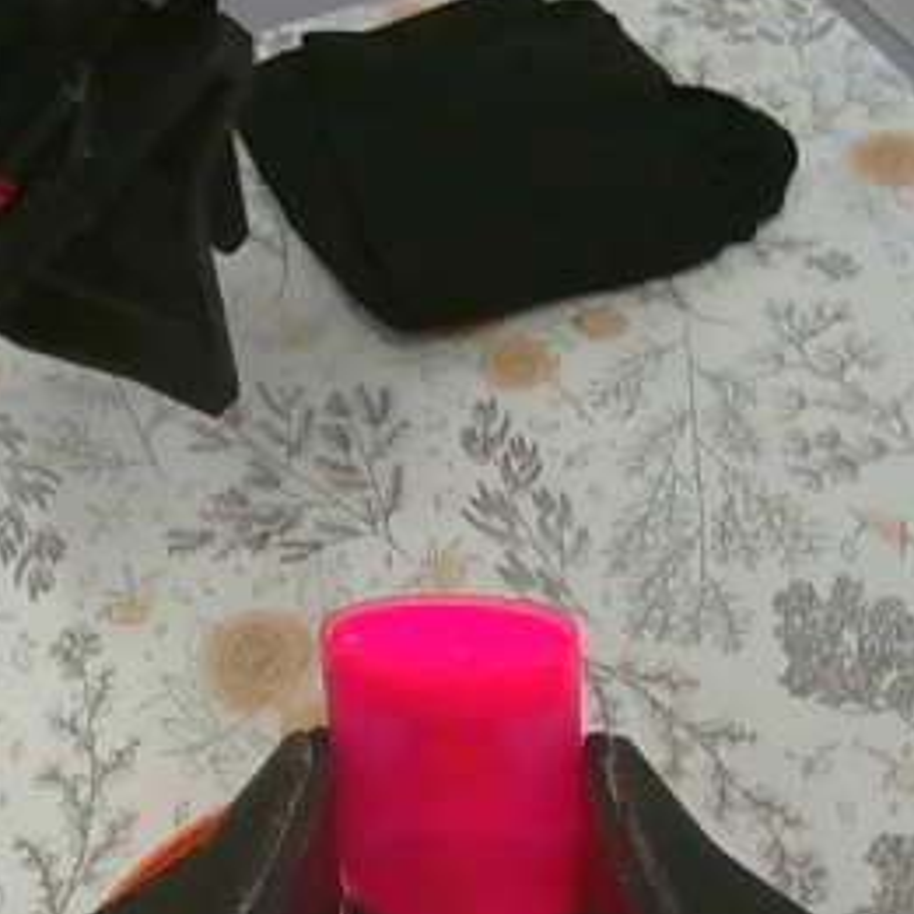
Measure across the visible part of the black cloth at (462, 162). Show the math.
Real size ~ 19.6 cm
Opposite edges: (286, 206), (728, 97)
Size in the image = sqrt((728 - 286)**2 + (206 - 97)**2) = 455 px
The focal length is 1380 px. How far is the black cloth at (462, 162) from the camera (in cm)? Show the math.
Distance = focal length * real size / size in the image = 1380 * 19.6 / 455 = 59.4 cm
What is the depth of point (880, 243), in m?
0.562
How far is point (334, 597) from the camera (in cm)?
47.1
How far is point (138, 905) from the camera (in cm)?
9.6
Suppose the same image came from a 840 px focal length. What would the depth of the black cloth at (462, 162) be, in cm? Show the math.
Distance = focal length * real size / size in the image = 840 * 19.6 / 455 = 36.2 cm
